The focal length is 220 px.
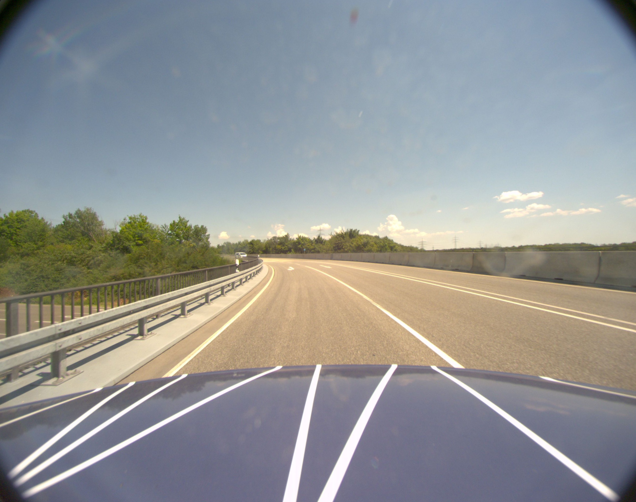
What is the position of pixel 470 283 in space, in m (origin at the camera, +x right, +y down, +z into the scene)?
(6.83, 1.34, 10.07)

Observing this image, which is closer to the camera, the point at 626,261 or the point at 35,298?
the point at 626,261

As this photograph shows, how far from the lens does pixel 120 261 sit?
142 feet

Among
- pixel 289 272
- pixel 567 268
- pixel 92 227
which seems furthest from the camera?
pixel 92 227

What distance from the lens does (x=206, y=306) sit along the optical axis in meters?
6.60

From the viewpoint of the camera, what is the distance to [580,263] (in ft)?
27.1

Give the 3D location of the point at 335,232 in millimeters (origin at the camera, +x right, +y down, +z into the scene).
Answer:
(4054, -5307, 55183)

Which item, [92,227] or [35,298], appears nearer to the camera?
[35,298]

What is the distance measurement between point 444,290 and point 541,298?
2.68 metres

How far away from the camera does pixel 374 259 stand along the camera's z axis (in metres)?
27.0

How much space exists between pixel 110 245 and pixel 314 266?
46.5 m

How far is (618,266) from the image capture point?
7.26 meters

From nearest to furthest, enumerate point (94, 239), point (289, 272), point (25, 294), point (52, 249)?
1. point (289, 272)
2. point (25, 294)
3. point (52, 249)
4. point (94, 239)

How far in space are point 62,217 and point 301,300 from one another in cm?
8234

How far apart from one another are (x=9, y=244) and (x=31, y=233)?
3700mm

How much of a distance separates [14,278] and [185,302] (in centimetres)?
6234

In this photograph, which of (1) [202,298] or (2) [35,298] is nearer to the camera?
(1) [202,298]

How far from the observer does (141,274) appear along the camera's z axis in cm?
4106

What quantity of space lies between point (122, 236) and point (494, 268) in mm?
59580

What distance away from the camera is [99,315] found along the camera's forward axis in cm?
373

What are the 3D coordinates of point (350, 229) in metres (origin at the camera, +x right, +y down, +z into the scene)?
(7.32, -5.63, 52.65)

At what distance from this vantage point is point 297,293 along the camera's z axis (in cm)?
943

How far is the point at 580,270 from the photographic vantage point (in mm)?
8238
